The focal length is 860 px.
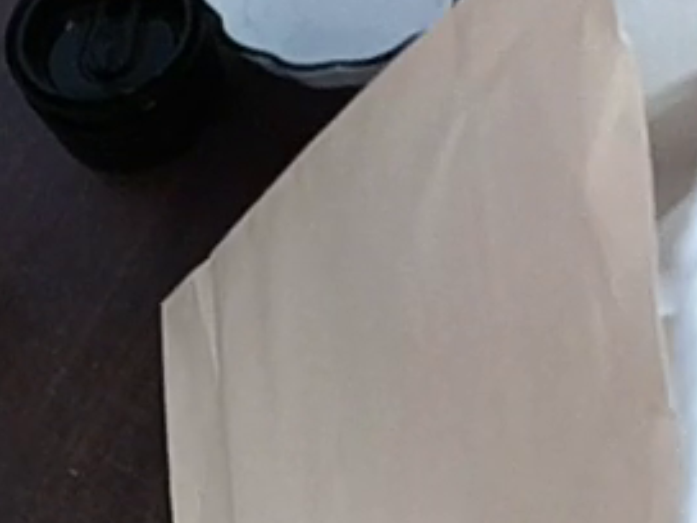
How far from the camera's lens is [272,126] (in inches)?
16.75

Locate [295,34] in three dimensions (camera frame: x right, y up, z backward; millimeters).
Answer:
(-28, 113, -424)

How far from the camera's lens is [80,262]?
420 millimetres

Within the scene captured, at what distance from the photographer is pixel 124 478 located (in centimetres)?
39.0

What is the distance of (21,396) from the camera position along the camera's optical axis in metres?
0.406

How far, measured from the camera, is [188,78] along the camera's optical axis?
0.367 m

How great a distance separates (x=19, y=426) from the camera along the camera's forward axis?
0.402m

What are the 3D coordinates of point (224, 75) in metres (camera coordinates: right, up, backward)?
(-0.064, 0.095, -0.434)

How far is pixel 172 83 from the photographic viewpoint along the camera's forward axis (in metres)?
0.359

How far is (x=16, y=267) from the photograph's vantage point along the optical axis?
0.424 m

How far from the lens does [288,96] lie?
0.429 meters

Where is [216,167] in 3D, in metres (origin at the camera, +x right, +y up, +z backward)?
(-0.065, 0.046, -0.423)
